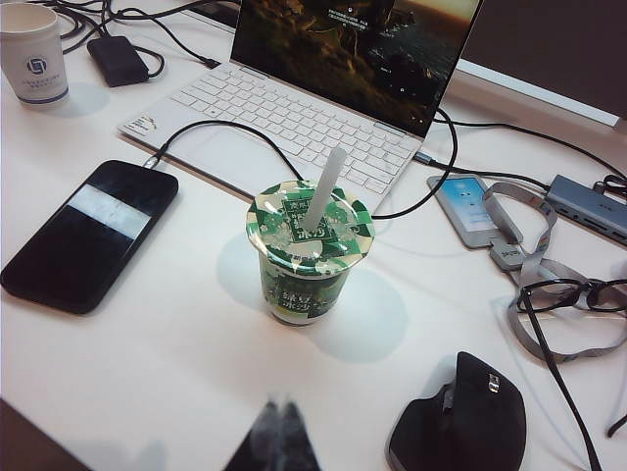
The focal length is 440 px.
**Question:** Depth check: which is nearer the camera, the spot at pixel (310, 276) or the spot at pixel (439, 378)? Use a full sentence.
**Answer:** Of the two, the spot at pixel (310, 276) and the spot at pixel (439, 378), the one nearest the camera is the spot at pixel (310, 276).

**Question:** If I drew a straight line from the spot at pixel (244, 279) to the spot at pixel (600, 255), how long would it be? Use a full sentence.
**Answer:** The spot at pixel (244, 279) and the spot at pixel (600, 255) sit about 365 millimetres from each other.

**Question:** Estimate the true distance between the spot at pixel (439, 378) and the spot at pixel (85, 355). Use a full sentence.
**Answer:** The spot at pixel (85, 355) lies at a distance from the spot at pixel (439, 378) of about 266 millimetres.

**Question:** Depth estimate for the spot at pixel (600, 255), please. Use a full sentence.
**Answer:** The range from the camera to the spot at pixel (600, 255) is 464 millimetres.

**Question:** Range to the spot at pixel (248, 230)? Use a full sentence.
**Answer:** The camera sees the spot at pixel (248, 230) at a depth of 301 millimetres.

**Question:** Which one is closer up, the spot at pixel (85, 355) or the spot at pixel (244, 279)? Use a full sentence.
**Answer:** Between the spot at pixel (85, 355) and the spot at pixel (244, 279), the one closer to the camera is the spot at pixel (85, 355).

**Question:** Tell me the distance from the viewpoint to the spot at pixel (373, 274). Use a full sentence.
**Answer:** In camera coordinates, the spot at pixel (373, 274) has a depth of 411 millimetres.

